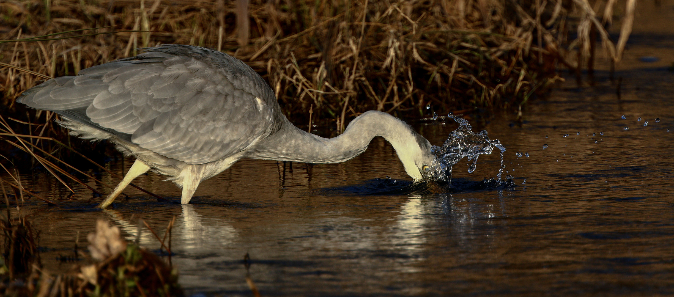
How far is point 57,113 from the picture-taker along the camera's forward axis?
414 inches

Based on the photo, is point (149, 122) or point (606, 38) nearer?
point (149, 122)

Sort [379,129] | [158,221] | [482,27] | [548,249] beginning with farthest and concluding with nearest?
[482,27] → [379,129] → [158,221] → [548,249]

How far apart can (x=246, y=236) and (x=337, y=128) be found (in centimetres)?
534

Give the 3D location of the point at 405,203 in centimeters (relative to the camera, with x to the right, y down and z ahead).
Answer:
(51, 41, 1053)

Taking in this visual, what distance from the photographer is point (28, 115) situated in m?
13.8

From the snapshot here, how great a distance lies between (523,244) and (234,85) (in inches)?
139

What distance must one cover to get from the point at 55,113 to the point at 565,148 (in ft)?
15.7

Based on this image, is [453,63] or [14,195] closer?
[14,195]

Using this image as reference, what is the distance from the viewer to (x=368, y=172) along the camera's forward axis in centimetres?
1221

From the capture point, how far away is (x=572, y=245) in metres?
7.89

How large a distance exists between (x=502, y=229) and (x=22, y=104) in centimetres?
745

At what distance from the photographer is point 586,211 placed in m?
9.24

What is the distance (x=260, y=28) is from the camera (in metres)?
19.2

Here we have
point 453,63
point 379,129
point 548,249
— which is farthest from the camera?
point 453,63

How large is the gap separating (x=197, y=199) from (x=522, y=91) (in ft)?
26.1

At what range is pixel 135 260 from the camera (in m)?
6.56

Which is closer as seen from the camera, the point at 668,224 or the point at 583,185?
the point at 668,224

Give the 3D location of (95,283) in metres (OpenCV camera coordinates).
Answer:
(-1.09, 0.61, 6.38)

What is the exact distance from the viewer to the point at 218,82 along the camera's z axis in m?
10.8

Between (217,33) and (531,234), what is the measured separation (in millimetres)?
10818

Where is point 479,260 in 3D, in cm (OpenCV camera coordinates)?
(76, 60, 755)

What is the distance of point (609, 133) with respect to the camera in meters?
14.0
